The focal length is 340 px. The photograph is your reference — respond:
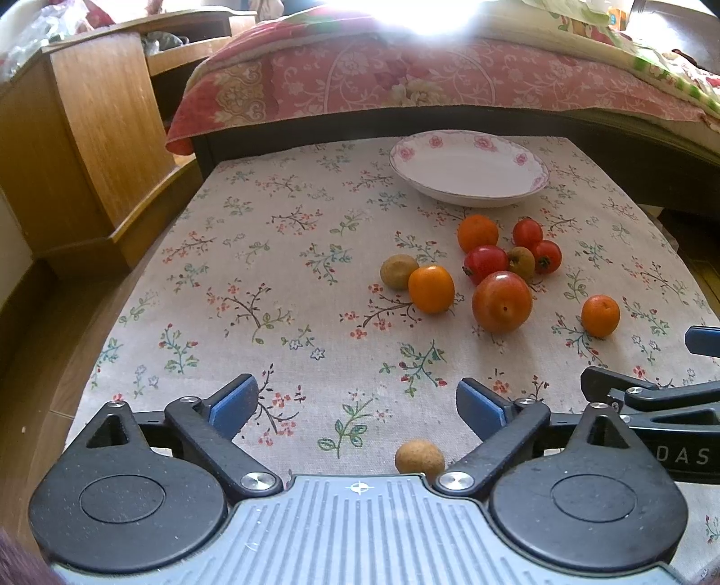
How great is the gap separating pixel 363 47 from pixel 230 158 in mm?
266

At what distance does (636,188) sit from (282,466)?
0.744 meters

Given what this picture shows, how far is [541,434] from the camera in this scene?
82 mm

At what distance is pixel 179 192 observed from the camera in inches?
35.60

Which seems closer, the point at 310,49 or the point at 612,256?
the point at 612,256

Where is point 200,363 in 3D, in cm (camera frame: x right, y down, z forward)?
(-11.4, 4.2, 22.1)

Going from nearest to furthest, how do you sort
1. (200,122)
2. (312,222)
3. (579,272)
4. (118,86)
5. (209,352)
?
(209,352) → (579,272) → (312,222) → (200,122) → (118,86)

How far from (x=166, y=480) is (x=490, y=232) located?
27.5 cm

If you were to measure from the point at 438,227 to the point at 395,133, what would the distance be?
227 mm

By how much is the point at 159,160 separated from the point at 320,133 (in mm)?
633

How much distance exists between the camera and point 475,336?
0.733ft

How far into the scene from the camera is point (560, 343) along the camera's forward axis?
211mm

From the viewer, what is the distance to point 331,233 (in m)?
0.315

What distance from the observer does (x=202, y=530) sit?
0.143 feet

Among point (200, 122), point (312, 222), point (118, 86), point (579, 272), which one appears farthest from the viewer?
point (118, 86)

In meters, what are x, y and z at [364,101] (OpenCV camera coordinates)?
(0.007, -0.290, 0.419)

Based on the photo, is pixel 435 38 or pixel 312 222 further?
pixel 435 38

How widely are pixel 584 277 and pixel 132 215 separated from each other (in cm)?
92.3

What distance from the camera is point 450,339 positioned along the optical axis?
223 millimetres

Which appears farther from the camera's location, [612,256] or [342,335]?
[612,256]

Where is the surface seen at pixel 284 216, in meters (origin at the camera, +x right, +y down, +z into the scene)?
(-0.079, -0.094, 0.343)

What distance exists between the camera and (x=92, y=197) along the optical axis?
57.0 centimetres

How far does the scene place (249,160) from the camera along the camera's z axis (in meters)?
0.454
